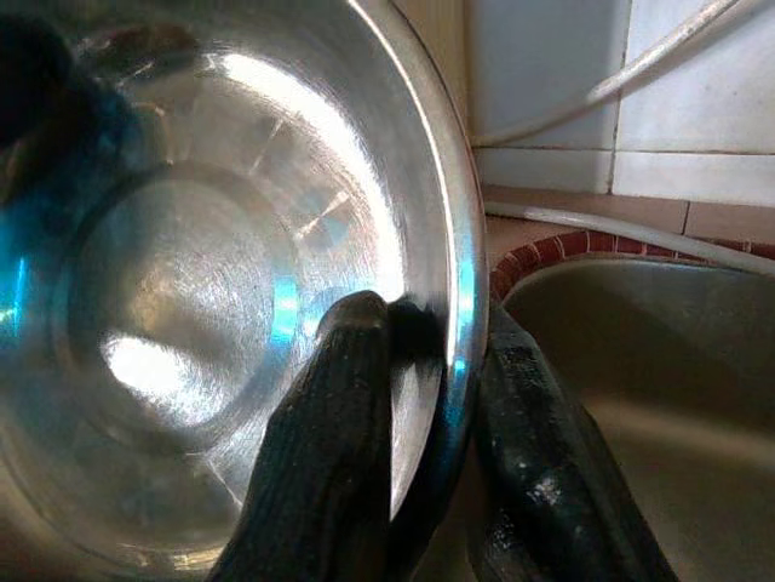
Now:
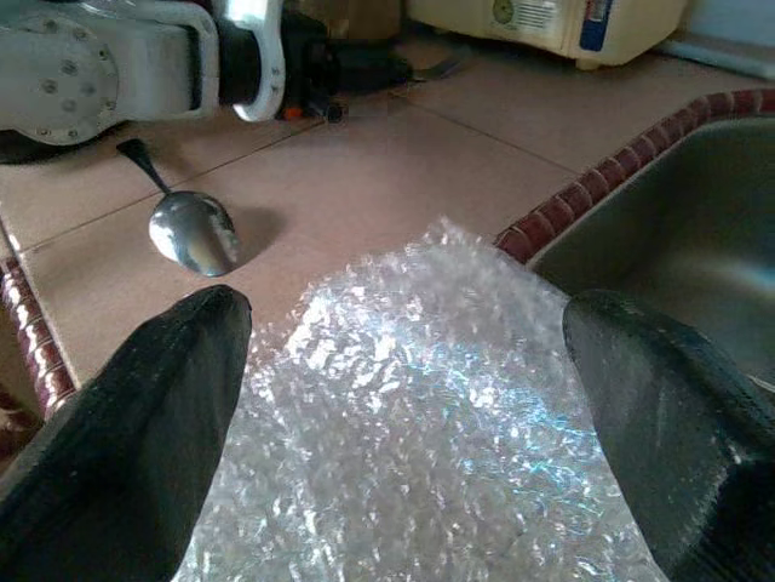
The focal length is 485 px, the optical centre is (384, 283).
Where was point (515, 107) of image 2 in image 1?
hidden
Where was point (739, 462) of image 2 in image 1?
on the gripper
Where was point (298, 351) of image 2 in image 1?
out of view
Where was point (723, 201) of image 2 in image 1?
[567, 350]
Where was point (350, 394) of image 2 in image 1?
out of view
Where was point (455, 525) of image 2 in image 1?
out of view
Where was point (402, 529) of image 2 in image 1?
out of view
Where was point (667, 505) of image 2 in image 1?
on the gripper
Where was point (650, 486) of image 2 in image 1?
on the gripper
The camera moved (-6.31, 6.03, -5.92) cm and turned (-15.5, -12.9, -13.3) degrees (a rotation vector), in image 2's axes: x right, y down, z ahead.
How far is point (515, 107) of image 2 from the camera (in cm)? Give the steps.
Match in image 1: hidden, so can't triangulate
Depth ≈ 36.5 cm
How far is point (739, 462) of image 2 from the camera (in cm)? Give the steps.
Match in image 1: it moves with the camera, so can't triangulate
Depth ≈ 5.5 cm
